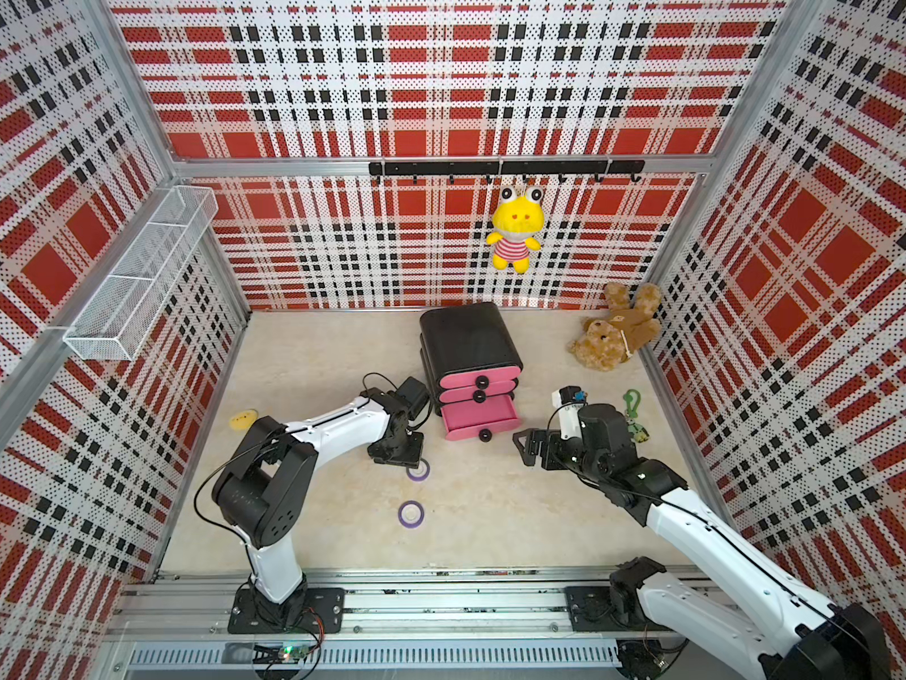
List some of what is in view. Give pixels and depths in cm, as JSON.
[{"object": "black pink drawer cabinet", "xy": [472, 358], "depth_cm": 92.4}, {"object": "purple tape roll", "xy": [411, 513], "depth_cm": 86.6}, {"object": "yellow frog plush toy", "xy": [517, 221], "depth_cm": 93.6}, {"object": "brown teddy bear", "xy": [602, 343], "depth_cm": 104.5}, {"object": "green keychain toy", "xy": [633, 395], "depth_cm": 104.9}]
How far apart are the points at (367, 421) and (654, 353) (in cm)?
95.6
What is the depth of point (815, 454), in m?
0.712
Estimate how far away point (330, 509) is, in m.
0.879
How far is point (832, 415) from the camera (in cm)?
68.2
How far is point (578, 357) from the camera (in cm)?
109.5
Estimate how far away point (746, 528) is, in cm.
87.0
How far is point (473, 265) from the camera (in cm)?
118.3
